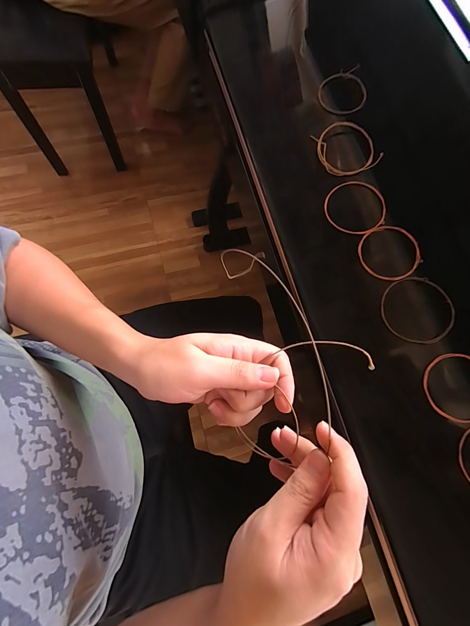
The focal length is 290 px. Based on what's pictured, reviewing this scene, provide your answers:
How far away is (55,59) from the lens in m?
0.855

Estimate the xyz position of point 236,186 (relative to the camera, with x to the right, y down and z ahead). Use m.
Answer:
(0.007, -0.558, 1.276)

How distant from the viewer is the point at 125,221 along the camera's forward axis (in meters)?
1.223

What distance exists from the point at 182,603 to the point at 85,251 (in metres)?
1.197

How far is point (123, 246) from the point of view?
119.0 cm

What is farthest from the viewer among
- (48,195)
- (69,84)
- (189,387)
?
(48,195)

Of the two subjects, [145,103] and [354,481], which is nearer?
[354,481]

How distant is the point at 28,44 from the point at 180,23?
508 mm

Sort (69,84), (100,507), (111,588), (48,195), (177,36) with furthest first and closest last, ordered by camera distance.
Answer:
(48,195) → (177,36) → (69,84) → (111,588) → (100,507)

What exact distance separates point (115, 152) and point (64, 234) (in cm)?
47.4

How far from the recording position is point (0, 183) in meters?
1.243

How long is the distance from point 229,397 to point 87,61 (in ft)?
3.798

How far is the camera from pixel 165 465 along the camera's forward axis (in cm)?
44.9

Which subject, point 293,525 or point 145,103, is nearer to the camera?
point 293,525

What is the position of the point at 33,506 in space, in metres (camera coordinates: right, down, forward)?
(-0.148, 0.143, 0.212)

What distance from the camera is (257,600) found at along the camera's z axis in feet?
0.524

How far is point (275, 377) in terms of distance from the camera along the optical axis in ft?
0.659

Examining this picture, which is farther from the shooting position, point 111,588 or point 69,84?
point 69,84

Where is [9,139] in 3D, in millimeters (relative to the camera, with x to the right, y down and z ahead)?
(-1044, -802, 1335)

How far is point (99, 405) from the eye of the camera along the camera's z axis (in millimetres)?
337

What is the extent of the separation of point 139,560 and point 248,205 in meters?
1.181

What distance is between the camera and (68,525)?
24.4 cm

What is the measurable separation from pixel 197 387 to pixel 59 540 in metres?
0.173
